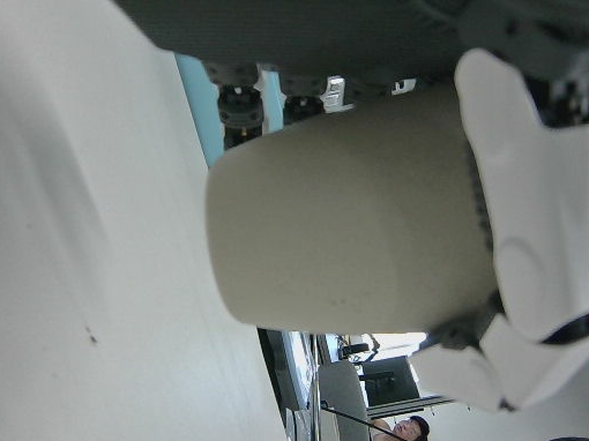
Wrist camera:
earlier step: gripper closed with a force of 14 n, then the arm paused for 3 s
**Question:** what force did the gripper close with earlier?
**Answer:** 14 n

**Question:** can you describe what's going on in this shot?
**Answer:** a smooth beige object fills the middle of the view, close to the camera, with dark and white gripper parts around it. a plain white surface takes up the left side. the background has some blue, a few dark items and a person near the bottom edge.

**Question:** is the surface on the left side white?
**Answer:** yes, it's a plain white surface.

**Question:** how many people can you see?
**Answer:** just one

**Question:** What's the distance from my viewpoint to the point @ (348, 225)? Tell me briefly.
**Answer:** Around 11.1 centimetres.

